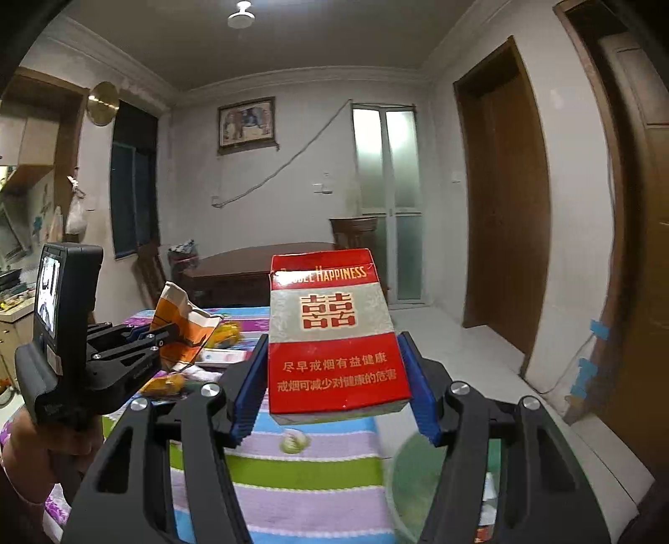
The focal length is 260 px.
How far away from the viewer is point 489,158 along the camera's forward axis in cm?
149.0

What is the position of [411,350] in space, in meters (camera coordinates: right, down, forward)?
(0.030, 0.030, 0.099)

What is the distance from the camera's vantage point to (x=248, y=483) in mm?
190

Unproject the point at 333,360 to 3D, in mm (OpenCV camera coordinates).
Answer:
(-1, 32, 95)

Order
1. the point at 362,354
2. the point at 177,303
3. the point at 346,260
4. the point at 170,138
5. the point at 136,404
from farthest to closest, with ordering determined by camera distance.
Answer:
the point at 170,138 > the point at 177,303 > the point at 346,260 > the point at 362,354 > the point at 136,404

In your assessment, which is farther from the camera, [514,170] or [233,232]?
[233,232]

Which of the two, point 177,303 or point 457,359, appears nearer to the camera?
point 177,303

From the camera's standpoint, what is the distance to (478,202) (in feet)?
5.232

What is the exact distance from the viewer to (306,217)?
214.7 cm

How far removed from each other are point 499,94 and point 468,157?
0.561m

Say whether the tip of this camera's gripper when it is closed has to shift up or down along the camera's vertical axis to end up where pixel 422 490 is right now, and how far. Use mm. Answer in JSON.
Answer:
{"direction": "down", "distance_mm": 178}

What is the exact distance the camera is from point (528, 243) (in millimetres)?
1243

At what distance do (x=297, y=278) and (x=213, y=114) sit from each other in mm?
2611

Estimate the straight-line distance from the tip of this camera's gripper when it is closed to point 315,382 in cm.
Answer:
4.1

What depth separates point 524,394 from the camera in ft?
3.184

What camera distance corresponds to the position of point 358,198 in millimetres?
2128

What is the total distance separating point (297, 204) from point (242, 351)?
184.4 centimetres

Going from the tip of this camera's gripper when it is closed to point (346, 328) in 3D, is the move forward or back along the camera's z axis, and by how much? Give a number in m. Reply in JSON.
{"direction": "back", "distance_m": 0.025}

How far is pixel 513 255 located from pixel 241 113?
2496 millimetres

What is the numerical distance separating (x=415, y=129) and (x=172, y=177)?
235.8 centimetres

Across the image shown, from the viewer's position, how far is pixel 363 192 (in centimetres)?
217.6

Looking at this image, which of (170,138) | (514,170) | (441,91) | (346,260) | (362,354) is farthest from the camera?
(170,138)

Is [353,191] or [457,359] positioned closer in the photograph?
[457,359]

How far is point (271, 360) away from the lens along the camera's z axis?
9.4cm

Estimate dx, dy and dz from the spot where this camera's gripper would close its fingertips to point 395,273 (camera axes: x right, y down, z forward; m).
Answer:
(0.543, -0.079, 2.225)

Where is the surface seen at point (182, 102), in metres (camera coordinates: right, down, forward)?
(-1.565, -1.770, 1.773)
